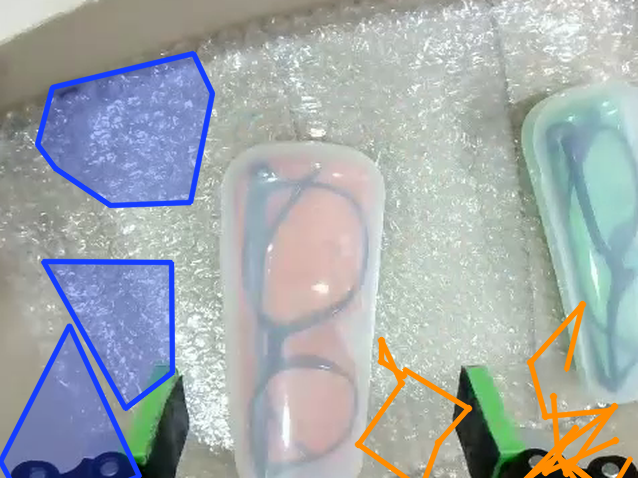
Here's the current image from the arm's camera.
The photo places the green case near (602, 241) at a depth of 7.5 inches.
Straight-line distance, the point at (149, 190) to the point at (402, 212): 4.2 inches.
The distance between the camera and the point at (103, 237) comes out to 7.7 inches.
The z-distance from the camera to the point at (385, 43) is 7.2 inches.
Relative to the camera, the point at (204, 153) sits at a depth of 7.5 inches.
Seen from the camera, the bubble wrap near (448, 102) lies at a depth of 7.6 inches.
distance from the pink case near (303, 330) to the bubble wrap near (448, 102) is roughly 4.5 inches
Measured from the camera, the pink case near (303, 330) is 8.1 inches away.
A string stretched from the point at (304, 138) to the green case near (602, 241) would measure 5.4 inches.
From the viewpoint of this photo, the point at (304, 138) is 7.6 inches away.
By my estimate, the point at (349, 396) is 8.7 inches from the camera.
